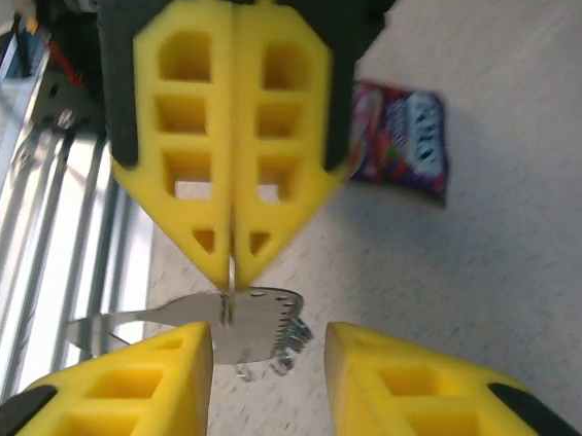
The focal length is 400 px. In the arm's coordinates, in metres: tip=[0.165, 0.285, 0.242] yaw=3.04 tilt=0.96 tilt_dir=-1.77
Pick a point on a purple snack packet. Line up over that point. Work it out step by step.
Purple snack packet: pixel (398, 126)
Going straight down, the gripper lands at: (226, 389)
Error right in the image ≈ 0.155 m
Error up in the image ≈ 0.230 m
Image right, in the arm's axes = (cos(yaw), sin(yaw)) = (cos(3.04), sin(3.04)) = (-0.995, 0.101)
Image up, in the arm's axes = (-sin(yaw), cos(yaw)) = (-0.101, -0.995)
Move = error right × image right + error up × image up = 0.155 × (-0.995, 0.101) + 0.230 × (-0.101, -0.995) = (-0.177, -0.213) m
Goal = tip + move = (0.165, 0.285) + (-0.177, -0.213) = (-0.012, 0.072) m
Length of the move = √((-0.177)² + (-0.213)²) = 0.277 m
Lined up before the move (within 0.02 m)? 0.277 ≥ 0.02, so no
